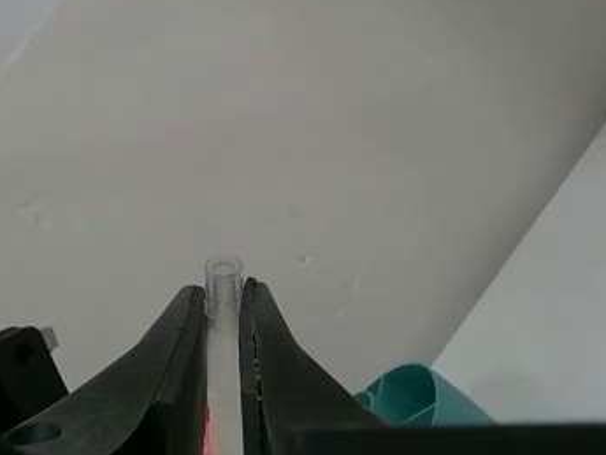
pixel column 350, row 209 range from camera (millimetres): 764
pixel column 85, row 116 distance from pixel column 394, row 301 (millimetres): 388
pixel column 85, row 116 camera range (millimetres): 715
